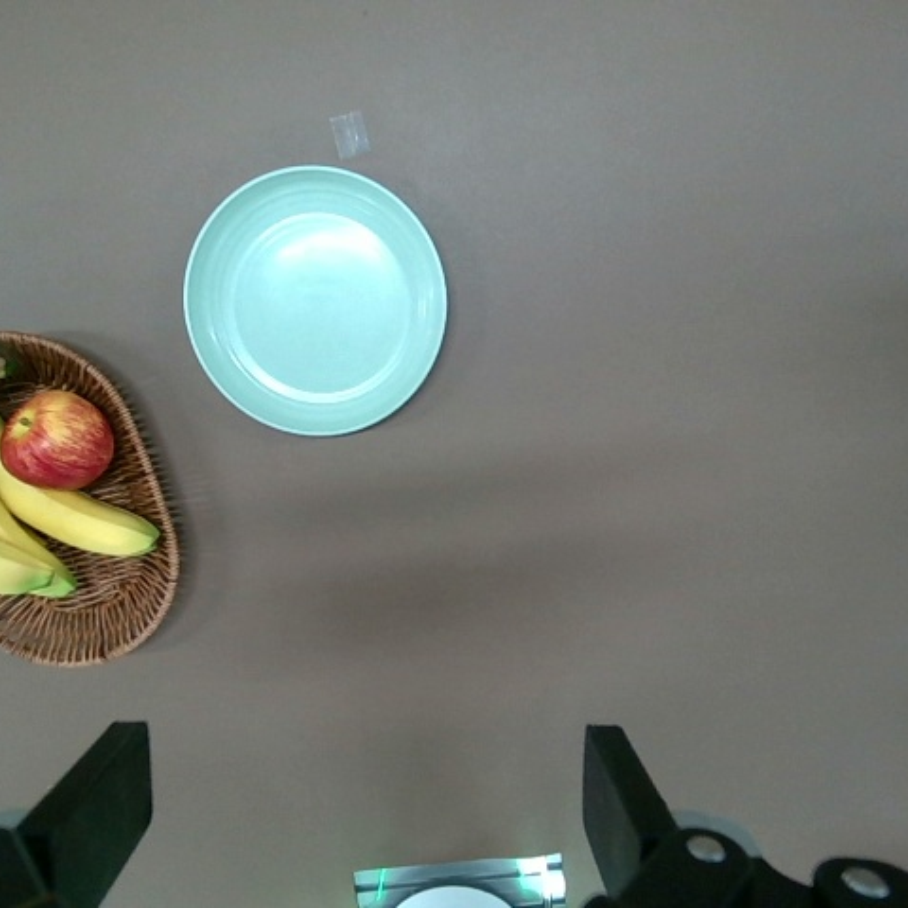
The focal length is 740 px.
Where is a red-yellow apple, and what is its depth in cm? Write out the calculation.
Location: (55, 445)
Opposite edges: (43, 486), (74, 394)
Apparent size = sqrt((74 - 43)^2 + (486 - 394)^2) = 97 px
True size: about 7.1 cm
Distance from the camera = focal length * true size / apparent size = 740 * 7.1 / 97 = 54.2 cm
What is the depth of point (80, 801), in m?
0.12
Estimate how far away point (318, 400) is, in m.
0.57
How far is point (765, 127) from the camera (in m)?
0.53
